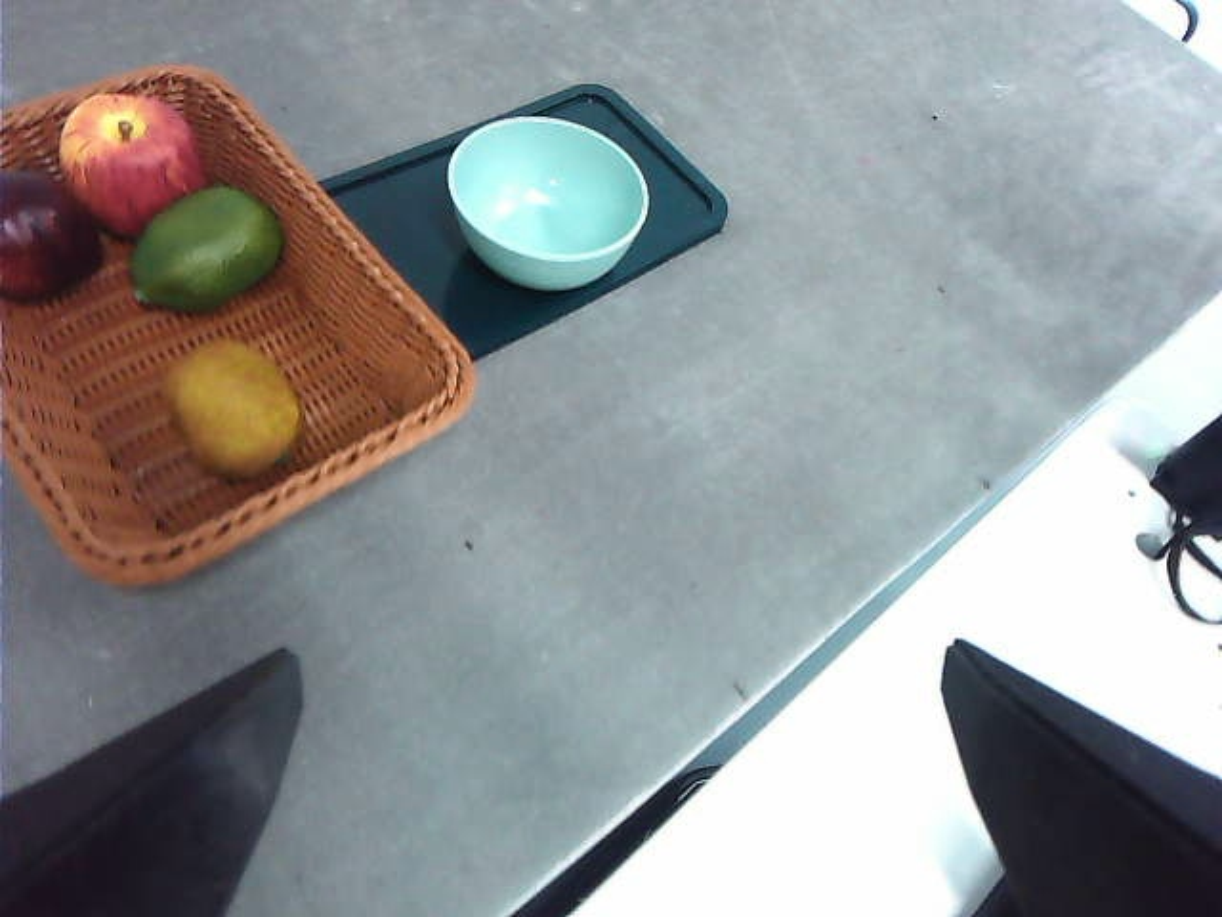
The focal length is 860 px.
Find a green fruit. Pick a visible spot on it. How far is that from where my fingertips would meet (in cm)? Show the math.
Where the fingertips would meet: at (632, 667), depth ≈ 12.3 cm
Green fruit: at (209, 247), depth ≈ 44.7 cm
Ahead = object depth − fingertip depth = 44.7 − 12.3 = 32.4 cm
Right of the fingertips ≈ -21.5 cm
Down from the fingertips ≈ -13.9 cm
Total distance = √(ahead² + right² + down²) = √(32.4² + (-21.5)² + (-13.9)²) = 41.3 cm
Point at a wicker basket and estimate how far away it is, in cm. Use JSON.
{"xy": [384, 363], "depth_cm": 46.6}
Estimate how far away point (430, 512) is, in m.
0.46
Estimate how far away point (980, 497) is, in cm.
53.5
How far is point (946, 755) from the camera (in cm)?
44.4
